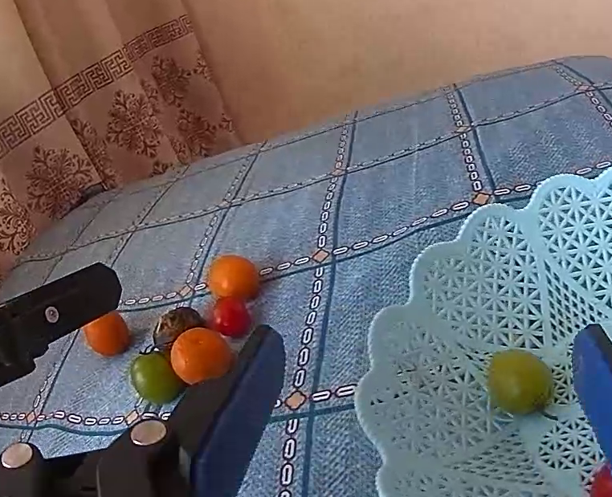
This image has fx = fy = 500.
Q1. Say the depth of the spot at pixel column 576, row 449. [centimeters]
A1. 17.0 centimeters

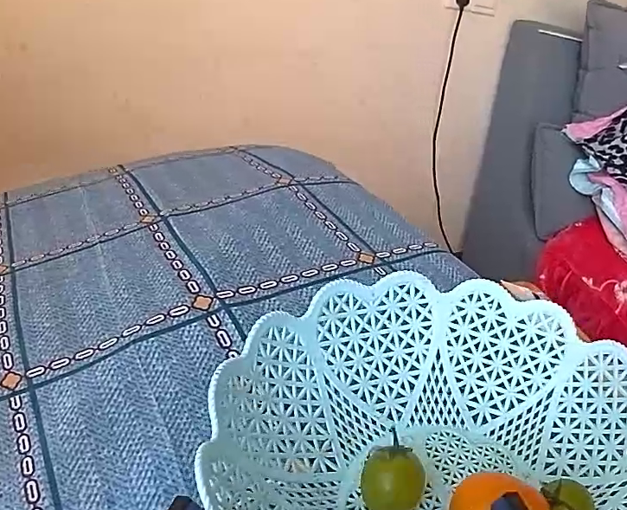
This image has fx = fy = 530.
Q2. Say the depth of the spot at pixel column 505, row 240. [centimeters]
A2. 154.2 centimeters

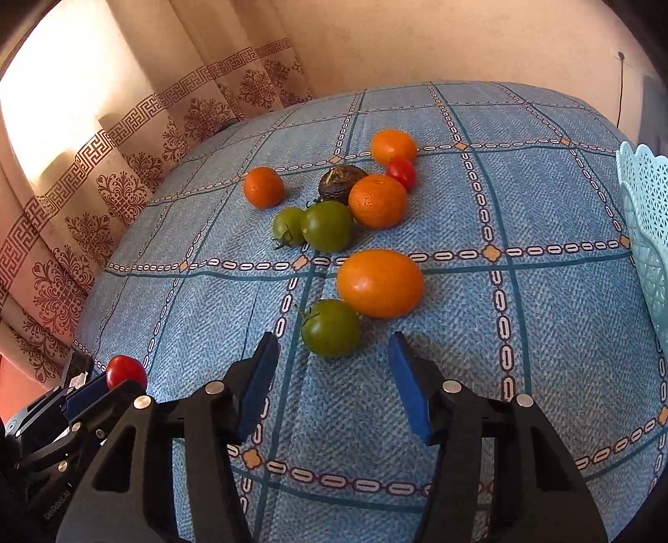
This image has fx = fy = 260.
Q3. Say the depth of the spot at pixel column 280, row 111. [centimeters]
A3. 44.1 centimeters

